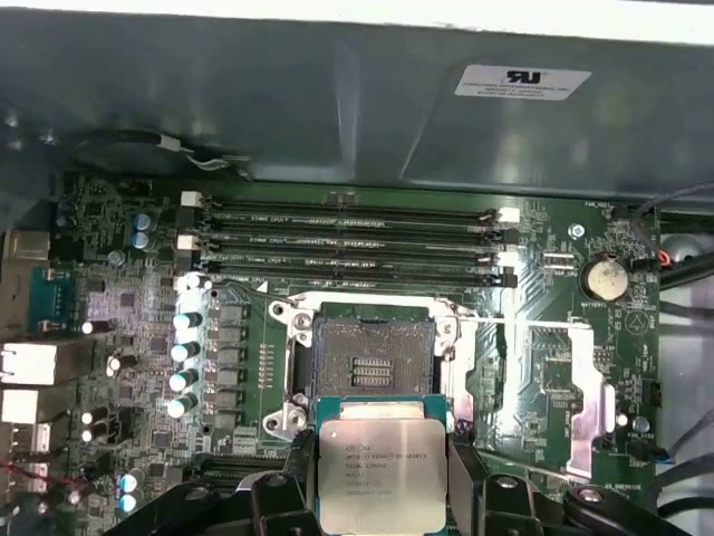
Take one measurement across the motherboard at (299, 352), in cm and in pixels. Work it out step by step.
Real size ≈ 28.2 cm
Edge pixels: (93, 354), (657, 349)
Apparent size = √((657 − 93)² + (354 − 349)²) = 564 px
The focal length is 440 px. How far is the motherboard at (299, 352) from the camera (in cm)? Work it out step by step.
Distance from the camera = focal length × real size / apparent size = 440 × 28.2 / 564 = 22.0 cm
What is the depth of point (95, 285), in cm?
21.7
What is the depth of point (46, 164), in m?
0.173
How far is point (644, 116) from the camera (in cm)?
12.7
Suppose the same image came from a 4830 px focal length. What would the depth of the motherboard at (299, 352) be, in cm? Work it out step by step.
Distance from the camera = focal length × real size / apparent size = 4830 × 28.2 / 564 = 241.5 cm
